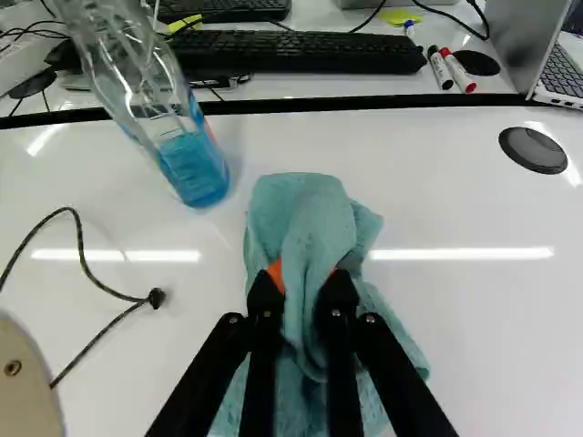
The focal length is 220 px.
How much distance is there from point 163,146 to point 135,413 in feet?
0.70

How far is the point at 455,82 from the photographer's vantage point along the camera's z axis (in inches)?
14.05

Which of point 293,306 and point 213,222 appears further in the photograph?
point 213,222

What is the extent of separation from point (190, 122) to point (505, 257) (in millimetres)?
325

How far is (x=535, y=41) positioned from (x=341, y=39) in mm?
289

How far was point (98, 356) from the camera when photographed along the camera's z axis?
0.18m

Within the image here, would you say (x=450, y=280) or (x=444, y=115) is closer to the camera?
(x=450, y=280)

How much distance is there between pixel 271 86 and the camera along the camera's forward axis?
14.25 inches

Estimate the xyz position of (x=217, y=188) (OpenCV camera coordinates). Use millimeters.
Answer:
(-91, -42, 242)

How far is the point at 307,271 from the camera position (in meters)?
0.12

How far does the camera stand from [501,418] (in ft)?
0.51

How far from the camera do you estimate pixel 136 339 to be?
187 millimetres

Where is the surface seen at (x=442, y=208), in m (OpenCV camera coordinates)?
(0.163, -0.021, 0.249)

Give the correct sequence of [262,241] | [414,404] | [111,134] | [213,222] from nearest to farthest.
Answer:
[414,404], [262,241], [213,222], [111,134]

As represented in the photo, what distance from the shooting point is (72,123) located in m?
0.33

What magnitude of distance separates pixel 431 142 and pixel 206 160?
0.956 feet

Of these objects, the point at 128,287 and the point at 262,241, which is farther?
the point at 128,287

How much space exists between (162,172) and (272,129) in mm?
172

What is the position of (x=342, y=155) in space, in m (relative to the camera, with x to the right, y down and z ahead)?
(0.057, -0.095, 0.291)

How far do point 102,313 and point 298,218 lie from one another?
0.688 ft

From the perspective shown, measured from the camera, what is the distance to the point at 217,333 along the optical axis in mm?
116

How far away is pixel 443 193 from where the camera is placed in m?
0.26

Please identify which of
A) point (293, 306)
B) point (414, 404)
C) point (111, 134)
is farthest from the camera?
point (111, 134)
